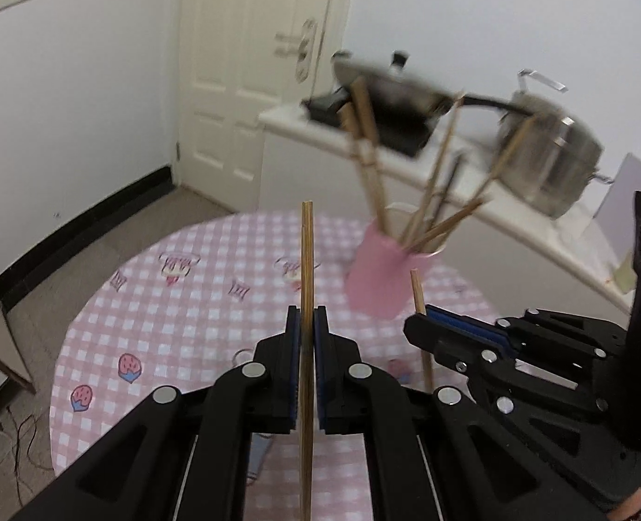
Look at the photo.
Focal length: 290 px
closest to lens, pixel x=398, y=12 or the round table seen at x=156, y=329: the round table seen at x=156, y=329
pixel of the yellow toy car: not found
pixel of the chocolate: not in this picture
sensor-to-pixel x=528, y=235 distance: 43.5 cm
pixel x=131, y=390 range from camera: 20.6 cm
